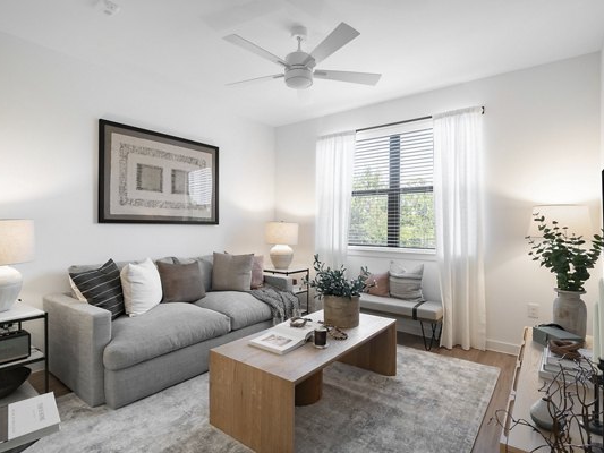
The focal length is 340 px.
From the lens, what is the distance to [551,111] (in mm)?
3081

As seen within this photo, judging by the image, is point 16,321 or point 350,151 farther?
point 350,151

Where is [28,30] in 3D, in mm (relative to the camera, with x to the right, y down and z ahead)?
(-2023, -1455, 2478)

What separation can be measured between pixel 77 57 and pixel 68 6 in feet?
2.55

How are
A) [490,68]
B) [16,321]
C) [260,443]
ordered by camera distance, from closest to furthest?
[260,443] < [16,321] < [490,68]

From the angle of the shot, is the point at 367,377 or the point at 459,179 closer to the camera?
the point at 367,377

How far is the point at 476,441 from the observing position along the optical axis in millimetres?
1926

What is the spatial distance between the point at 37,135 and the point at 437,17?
315 cm

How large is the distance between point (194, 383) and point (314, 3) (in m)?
2.77

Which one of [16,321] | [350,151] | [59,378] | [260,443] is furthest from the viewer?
[350,151]

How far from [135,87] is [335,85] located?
199 cm

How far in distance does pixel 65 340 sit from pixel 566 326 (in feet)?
11.1

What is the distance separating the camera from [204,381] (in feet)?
8.39

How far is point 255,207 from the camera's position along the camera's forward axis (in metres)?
4.71

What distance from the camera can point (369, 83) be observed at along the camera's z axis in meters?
2.57

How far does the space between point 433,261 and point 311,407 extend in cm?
217

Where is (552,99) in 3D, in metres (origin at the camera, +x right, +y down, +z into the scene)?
(2.20, -1.12, 3.08)

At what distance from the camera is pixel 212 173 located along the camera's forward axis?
13.4 ft

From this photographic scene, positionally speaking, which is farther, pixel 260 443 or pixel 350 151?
pixel 350 151

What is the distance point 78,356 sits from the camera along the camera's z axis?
2.24m

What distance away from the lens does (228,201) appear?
14.2 ft

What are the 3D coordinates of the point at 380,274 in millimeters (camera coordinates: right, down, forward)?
(874, 541, 3873)

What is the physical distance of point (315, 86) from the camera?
357 cm
